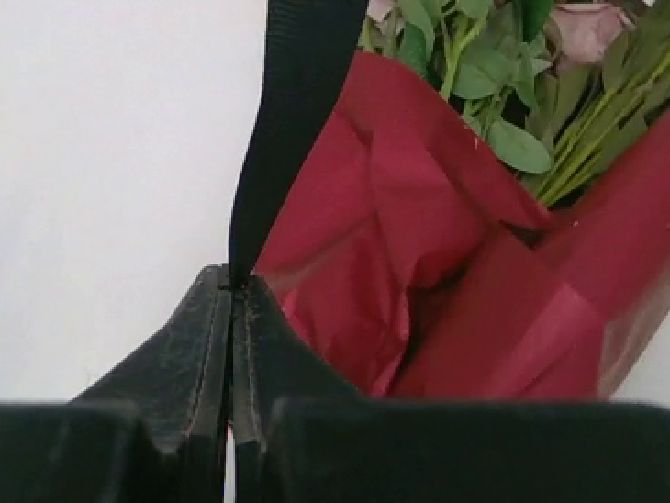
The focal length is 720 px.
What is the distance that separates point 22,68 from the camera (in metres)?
0.445

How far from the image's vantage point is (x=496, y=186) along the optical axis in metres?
0.302

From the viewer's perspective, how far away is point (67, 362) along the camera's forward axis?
34.8 centimetres

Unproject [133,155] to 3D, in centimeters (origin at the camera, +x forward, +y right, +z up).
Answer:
(40.2, -11.7, 5.6)

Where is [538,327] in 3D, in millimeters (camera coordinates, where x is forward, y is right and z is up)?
(254, 68, -25)

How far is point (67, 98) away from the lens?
16.88 inches

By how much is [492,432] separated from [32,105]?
1.482ft

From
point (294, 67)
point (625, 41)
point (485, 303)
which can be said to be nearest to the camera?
point (294, 67)

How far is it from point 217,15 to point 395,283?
247 millimetres

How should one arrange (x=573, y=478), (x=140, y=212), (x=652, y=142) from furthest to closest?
(x=140, y=212), (x=652, y=142), (x=573, y=478)

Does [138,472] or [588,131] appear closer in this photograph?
[138,472]

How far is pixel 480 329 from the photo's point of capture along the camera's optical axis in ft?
0.883

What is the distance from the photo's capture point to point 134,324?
0.354 m

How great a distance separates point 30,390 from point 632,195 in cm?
28.3

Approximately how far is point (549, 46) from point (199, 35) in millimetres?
210

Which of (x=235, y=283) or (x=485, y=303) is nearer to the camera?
(x=235, y=283)

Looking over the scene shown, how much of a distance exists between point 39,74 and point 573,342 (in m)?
0.360

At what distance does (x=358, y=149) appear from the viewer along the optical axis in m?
0.303

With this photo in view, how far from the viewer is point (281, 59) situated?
0.383 ft

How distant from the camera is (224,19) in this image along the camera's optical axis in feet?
1.454

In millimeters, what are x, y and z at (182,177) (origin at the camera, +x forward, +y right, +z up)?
(392, -85, 41)

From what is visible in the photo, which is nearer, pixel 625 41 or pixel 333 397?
pixel 333 397

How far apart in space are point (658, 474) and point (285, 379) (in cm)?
5.9
